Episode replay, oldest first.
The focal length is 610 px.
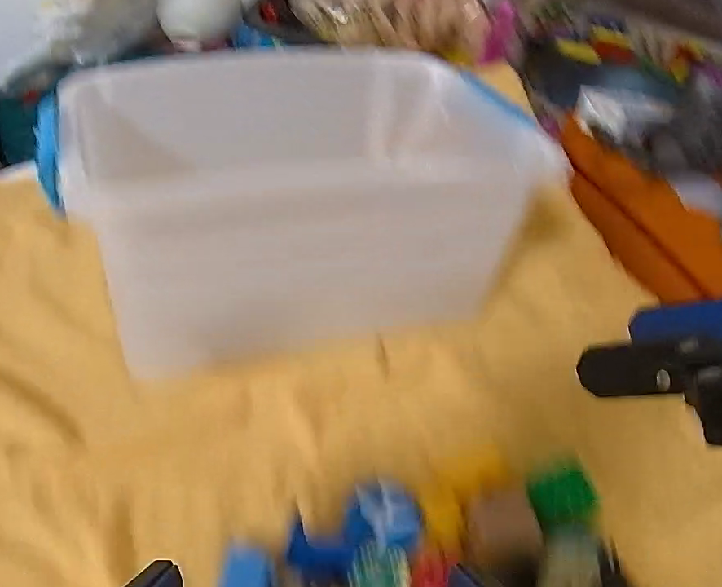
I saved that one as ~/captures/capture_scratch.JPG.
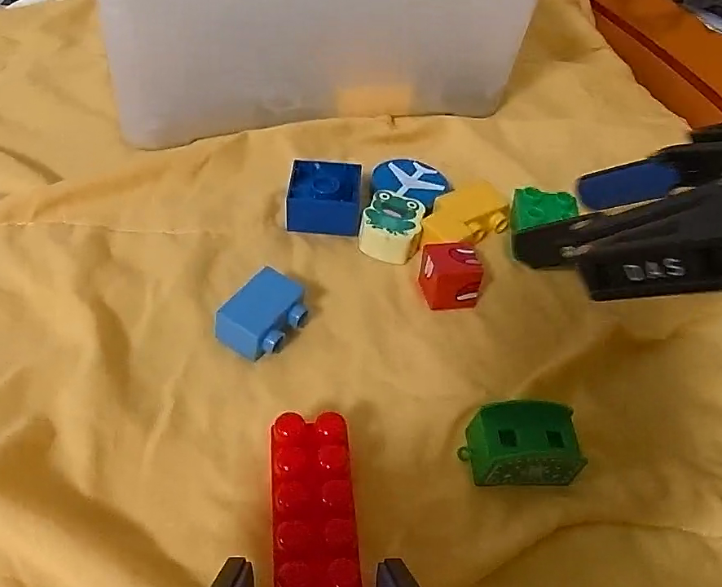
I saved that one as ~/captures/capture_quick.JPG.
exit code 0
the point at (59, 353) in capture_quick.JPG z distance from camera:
205 millimeters
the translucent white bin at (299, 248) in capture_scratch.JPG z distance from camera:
304 millimeters
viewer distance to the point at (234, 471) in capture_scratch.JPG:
282 millimeters
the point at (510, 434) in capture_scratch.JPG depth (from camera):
326 millimeters
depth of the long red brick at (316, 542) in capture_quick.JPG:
144 millimeters
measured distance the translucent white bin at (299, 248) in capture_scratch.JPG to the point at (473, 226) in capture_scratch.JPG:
104 millimeters
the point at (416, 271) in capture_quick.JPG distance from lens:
261 millimeters
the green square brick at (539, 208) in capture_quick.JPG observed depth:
273 millimeters
